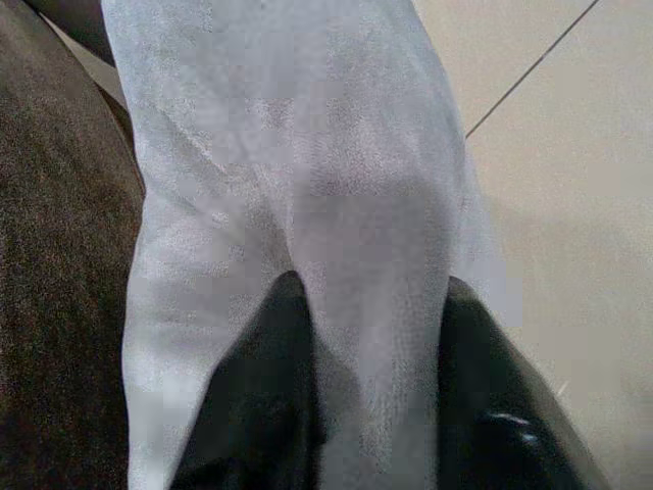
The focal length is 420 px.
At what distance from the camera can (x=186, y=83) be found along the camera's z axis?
0.327ft

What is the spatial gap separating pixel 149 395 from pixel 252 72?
0.08 m

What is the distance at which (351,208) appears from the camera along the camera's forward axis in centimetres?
7.6

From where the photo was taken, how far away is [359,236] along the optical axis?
0.246ft

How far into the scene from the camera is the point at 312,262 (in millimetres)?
76

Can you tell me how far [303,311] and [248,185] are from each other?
1.51 inches

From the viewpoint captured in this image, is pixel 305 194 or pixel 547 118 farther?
pixel 547 118

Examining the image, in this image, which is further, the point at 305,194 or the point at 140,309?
the point at 140,309

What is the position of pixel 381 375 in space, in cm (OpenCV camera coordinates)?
(0.9, 2.1, 6.8)

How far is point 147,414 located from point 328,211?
72mm

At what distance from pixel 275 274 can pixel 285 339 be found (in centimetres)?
2.9

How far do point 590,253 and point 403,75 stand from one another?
41.0 cm

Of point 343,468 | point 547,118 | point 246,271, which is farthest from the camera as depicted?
point 547,118

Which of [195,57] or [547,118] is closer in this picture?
[195,57]

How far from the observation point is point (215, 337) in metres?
0.10

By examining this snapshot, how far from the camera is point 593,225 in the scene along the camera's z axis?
406 mm

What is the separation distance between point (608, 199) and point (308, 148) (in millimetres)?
432

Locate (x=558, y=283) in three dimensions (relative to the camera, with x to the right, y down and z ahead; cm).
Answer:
(22.5, 3.8, 40.3)

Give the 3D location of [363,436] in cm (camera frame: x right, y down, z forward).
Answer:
(0.6, 3.0, 6.5)

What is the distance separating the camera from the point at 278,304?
0.07 meters

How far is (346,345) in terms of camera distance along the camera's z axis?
7.0 cm

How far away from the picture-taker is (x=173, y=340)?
0.352ft

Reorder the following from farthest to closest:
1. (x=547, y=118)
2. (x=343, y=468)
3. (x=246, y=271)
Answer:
(x=547, y=118) → (x=246, y=271) → (x=343, y=468)
